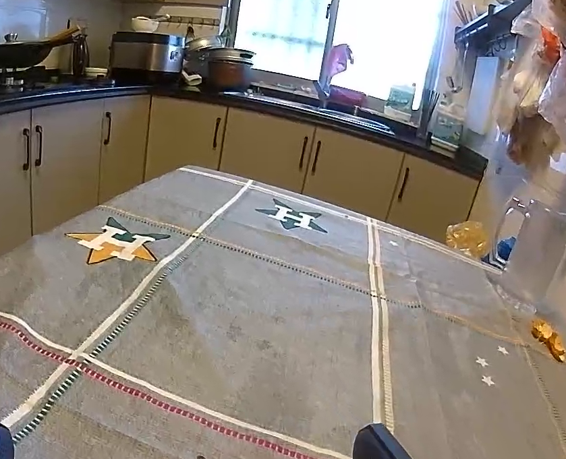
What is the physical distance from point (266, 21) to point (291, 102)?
57.7 centimetres

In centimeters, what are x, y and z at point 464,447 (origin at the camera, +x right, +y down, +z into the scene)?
(14.4, 14.9, 25.6)

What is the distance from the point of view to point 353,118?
1.85 metres

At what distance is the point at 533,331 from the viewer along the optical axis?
0.47 meters

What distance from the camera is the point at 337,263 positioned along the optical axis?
19.29 inches

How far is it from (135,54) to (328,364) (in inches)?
68.15

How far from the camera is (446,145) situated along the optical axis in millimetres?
1911

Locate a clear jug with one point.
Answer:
(529,259)

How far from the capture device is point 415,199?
64.26 inches

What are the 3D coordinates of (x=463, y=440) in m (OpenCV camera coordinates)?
(0.146, 0.146, 0.262)

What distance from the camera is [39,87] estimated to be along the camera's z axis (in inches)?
46.02

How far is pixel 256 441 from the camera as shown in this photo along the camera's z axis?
0.22 m

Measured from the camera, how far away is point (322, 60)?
2146 mm

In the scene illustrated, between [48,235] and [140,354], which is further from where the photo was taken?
[48,235]

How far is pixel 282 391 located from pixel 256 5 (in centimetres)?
233.8

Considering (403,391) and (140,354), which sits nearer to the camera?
(140,354)

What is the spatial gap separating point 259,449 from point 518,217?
1.734 feet

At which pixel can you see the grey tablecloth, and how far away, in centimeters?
(225, 326), 31.4 centimeters

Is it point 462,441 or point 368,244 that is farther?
point 368,244
